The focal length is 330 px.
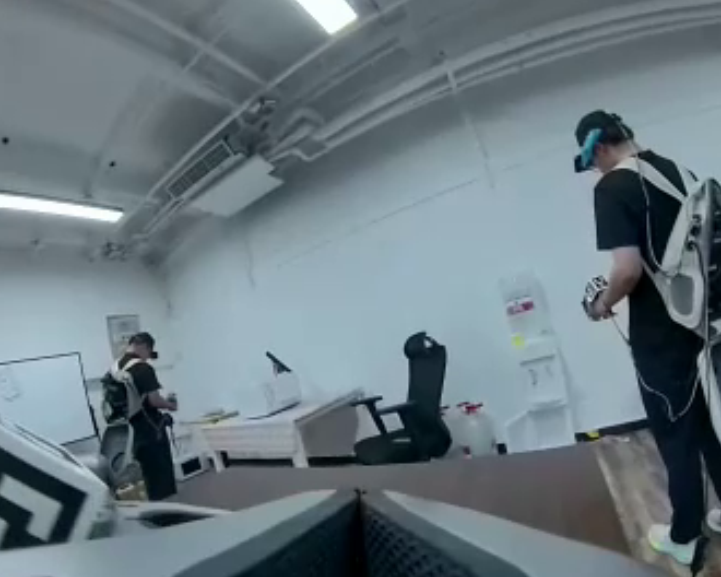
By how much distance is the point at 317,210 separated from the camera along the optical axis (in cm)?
320.8

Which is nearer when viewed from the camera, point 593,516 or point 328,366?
point 593,516

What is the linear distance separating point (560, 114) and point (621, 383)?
201.6 cm

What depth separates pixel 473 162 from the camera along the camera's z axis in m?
2.519

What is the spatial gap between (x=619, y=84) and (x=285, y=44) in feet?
8.582

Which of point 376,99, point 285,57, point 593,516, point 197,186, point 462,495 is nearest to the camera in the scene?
point 593,516

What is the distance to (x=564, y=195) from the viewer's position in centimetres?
216.0

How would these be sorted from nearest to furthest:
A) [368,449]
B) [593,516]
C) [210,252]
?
[593,516], [368,449], [210,252]

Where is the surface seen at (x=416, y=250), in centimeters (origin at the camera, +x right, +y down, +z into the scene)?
(45.0, -31.5, 268.3)

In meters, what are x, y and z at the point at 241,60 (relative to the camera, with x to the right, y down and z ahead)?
(-0.968, -1.912, 2.444)

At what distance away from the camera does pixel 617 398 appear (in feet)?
6.077

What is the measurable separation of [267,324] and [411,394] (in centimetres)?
185.9

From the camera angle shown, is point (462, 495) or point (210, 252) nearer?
point (462, 495)

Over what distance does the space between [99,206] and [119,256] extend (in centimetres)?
163.5

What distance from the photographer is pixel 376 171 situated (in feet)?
9.605

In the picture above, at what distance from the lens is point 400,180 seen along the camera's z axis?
2807mm

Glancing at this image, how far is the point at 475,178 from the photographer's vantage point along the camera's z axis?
2499 millimetres

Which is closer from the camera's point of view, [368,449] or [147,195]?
[368,449]

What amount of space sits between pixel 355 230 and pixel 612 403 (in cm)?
247.0

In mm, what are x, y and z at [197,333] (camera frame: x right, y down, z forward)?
(-2102, 540, 3995)

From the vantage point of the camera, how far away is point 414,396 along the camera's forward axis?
84.14 inches

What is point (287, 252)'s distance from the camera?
132.00 inches

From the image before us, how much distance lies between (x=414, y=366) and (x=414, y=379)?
93mm
